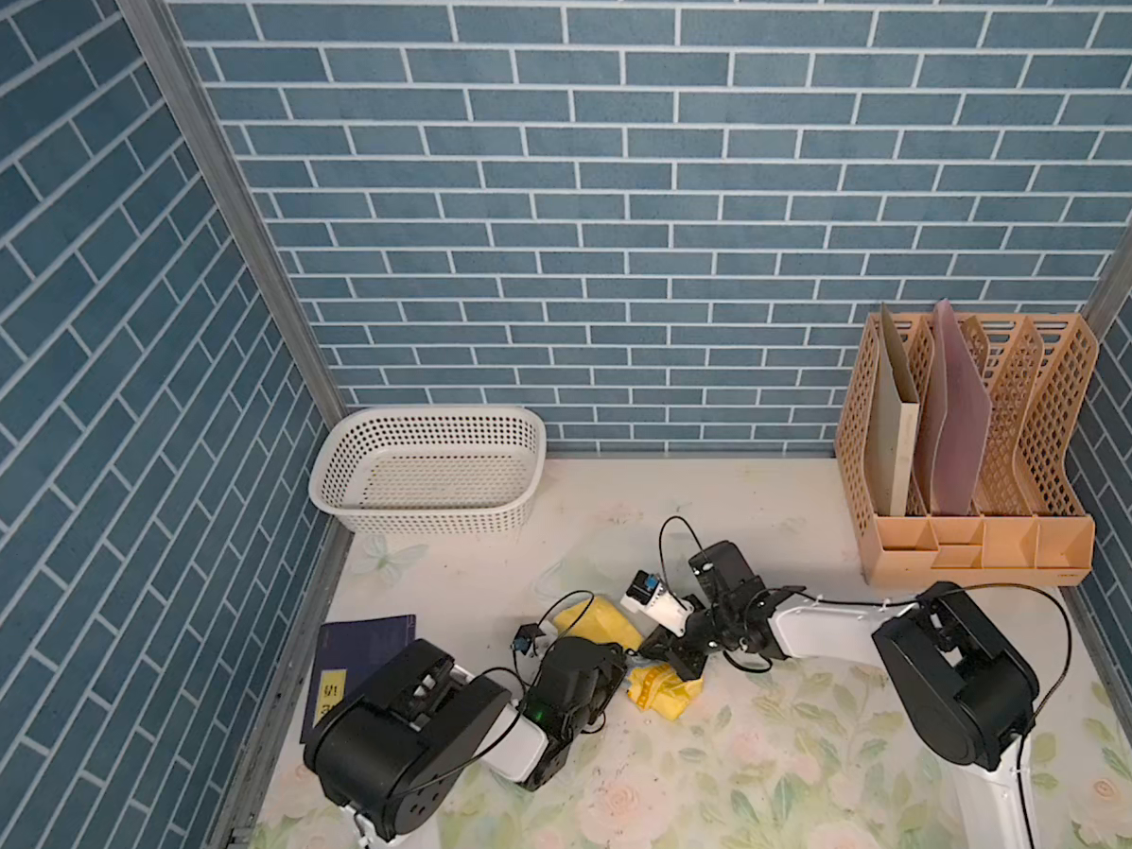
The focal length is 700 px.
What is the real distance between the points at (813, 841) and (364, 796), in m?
0.554
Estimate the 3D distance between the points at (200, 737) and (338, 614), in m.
0.233
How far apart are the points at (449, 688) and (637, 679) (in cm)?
38.7
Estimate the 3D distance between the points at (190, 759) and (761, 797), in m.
0.689
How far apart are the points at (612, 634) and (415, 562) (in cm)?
34.7
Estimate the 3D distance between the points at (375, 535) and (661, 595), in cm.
51.7
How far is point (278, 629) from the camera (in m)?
1.028
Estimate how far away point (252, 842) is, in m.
0.827
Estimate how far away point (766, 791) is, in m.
0.868
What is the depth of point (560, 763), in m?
0.757
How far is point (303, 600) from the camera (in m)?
1.096
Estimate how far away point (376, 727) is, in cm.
50.4
